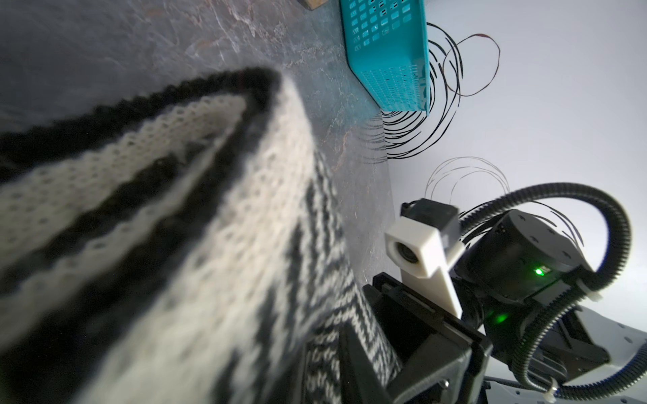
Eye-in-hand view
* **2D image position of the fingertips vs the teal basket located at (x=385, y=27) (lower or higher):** lower
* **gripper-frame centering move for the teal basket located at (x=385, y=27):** 0.08 meters right, 0.14 meters up
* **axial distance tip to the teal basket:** 0.28 meters
